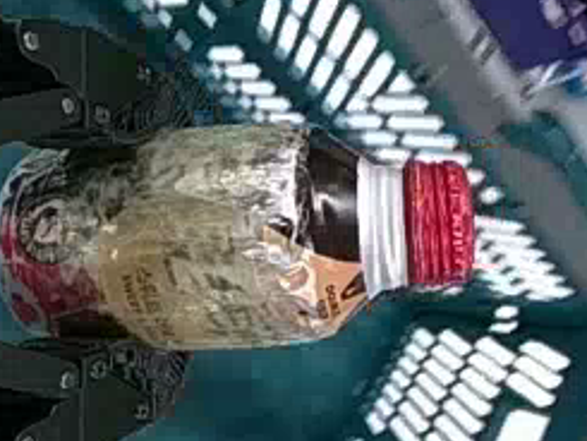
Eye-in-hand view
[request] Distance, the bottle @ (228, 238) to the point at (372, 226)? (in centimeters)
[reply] 4.1 cm.
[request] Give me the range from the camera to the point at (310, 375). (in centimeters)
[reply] 43.5 cm.
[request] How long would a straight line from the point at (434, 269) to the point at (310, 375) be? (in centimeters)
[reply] 30.9 cm.
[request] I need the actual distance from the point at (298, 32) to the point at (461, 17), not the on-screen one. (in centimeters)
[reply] 9.5 cm.
